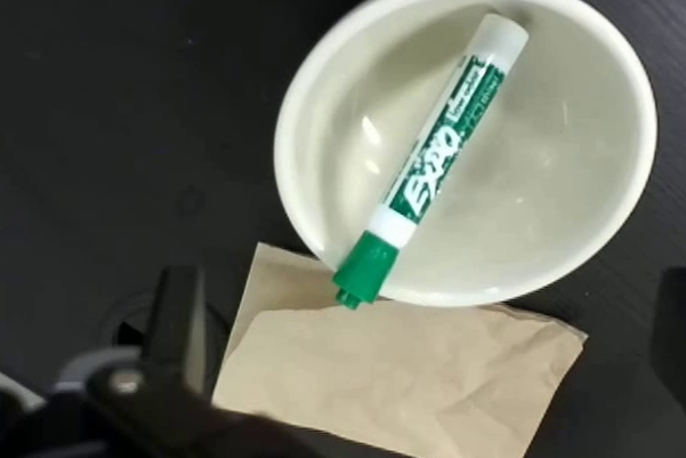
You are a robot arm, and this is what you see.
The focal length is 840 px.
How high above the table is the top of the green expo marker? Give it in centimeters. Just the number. 8.1
